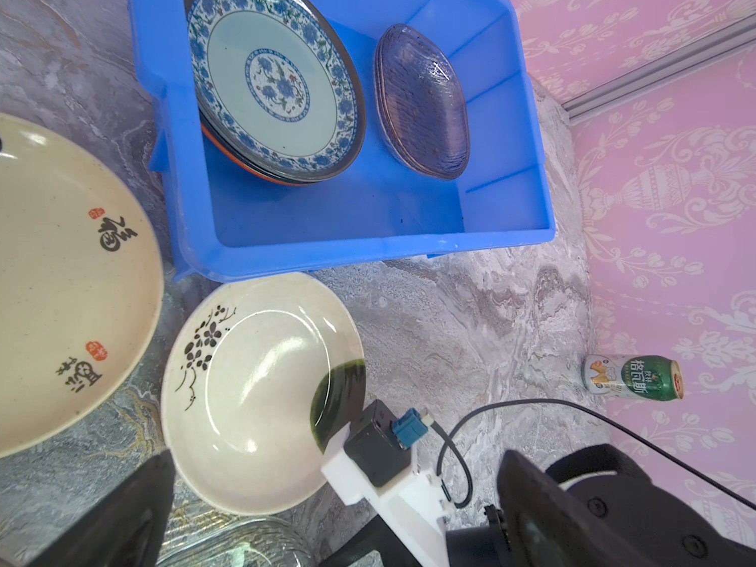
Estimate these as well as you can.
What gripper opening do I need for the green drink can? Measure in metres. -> 0.062
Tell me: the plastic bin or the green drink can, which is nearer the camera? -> plastic bin
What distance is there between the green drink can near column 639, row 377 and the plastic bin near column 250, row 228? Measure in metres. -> 0.619
